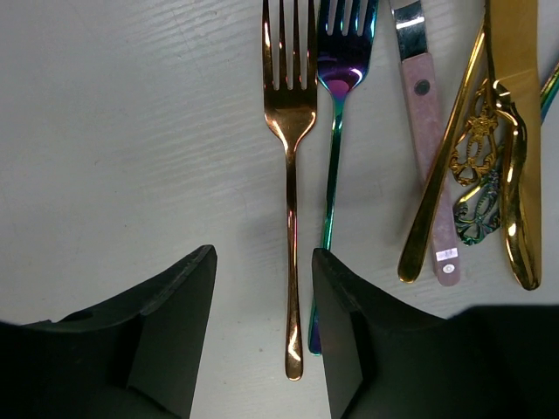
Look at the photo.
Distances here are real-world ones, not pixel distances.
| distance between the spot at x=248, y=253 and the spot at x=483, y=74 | 13 cm. |
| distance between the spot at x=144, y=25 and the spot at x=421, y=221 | 15 cm. |
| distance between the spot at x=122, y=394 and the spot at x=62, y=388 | 2 cm. |
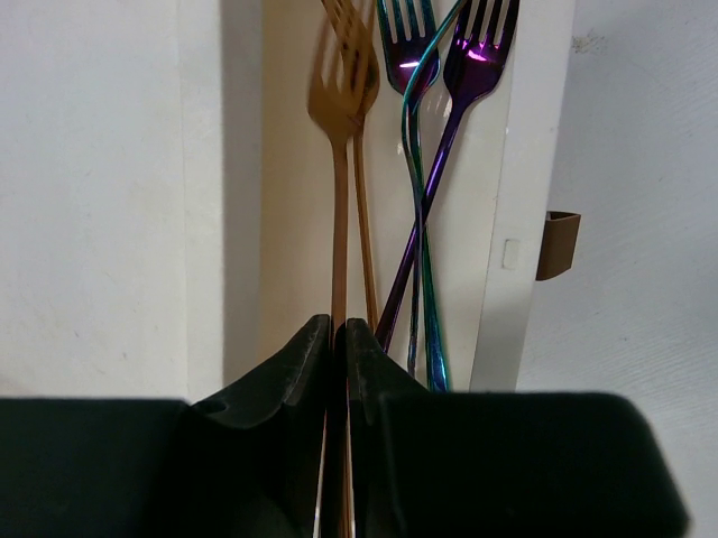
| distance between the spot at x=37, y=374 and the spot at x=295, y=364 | 21 cm. |
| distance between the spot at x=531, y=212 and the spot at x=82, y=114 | 17 cm. |
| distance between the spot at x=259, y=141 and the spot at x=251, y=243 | 4 cm. |
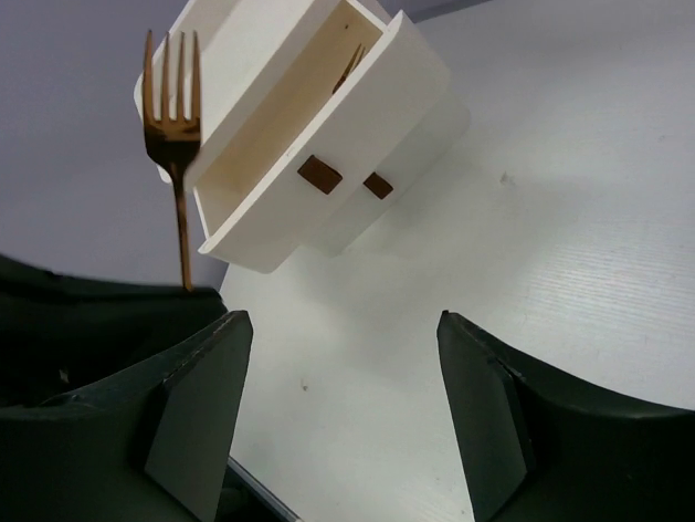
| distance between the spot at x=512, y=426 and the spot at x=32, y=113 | 73 cm. |
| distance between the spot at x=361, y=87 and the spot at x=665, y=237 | 28 cm. |
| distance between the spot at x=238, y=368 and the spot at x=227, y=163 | 36 cm. |
